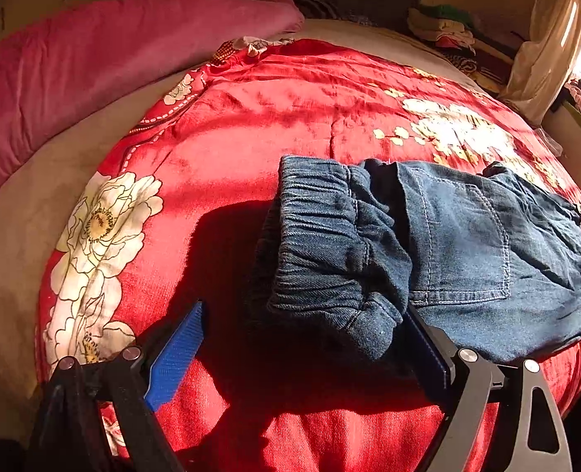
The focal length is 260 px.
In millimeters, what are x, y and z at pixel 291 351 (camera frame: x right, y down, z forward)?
(0, 60, 125)

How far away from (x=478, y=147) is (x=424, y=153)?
0.444 feet

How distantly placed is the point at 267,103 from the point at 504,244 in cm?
27.7

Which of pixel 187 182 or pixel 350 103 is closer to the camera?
pixel 187 182

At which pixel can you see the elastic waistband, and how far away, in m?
(323, 237), 0.112 m

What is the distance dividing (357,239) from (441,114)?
14.04 inches

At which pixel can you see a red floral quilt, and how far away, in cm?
[282,112], 26.1 cm

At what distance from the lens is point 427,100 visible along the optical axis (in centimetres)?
36.3

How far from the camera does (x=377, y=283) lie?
0.105m

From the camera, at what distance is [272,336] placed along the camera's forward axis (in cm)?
11.9

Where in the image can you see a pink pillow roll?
[91,62]

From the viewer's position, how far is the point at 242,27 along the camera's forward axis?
45.6 centimetres

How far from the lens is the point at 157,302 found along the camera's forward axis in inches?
4.99

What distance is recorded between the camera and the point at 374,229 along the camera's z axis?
117 millimetres

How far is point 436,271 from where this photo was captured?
123mm

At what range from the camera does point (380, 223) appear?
0.119 metres

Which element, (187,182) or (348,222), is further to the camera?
(187,182)

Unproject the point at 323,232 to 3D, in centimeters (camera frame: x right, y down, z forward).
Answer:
(1.5, -0.2, 11.3)

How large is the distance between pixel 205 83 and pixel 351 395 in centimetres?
40.6

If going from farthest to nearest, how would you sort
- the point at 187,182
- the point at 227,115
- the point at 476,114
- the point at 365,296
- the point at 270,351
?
the point at 476,114 > the point at 227,115 > the point at 187,182 > the point at 270,351 > the point at 365,296
